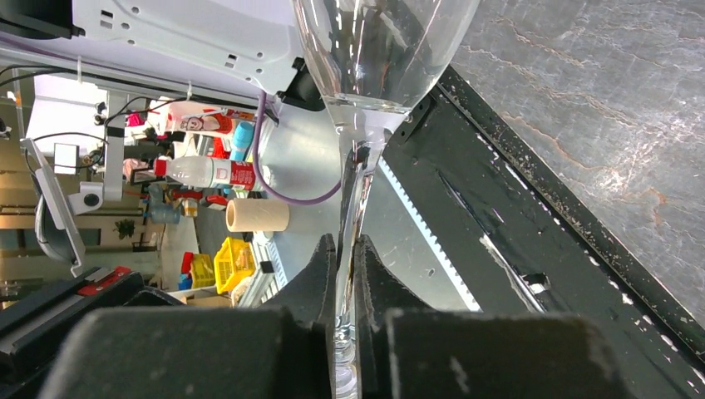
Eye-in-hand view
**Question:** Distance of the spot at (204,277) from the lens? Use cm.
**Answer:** I'd estimate 378.3 cm.

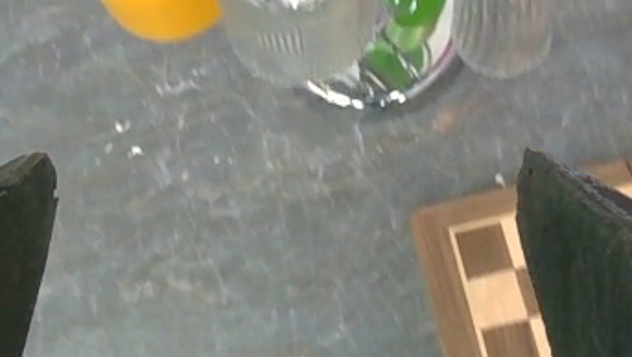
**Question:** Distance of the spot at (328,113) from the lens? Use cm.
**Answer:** I'd estimate 58.5 cm.

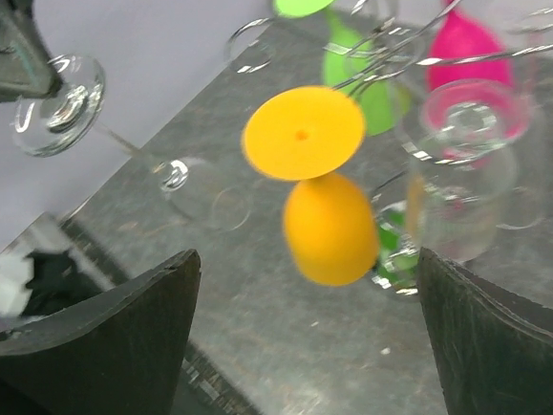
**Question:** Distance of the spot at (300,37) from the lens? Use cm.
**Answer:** I'd estimate 90.2 cm.

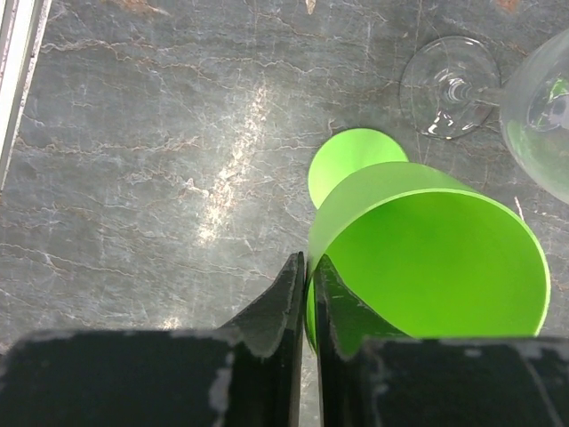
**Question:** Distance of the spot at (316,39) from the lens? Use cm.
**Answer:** I'd estimate 25.3 cm.

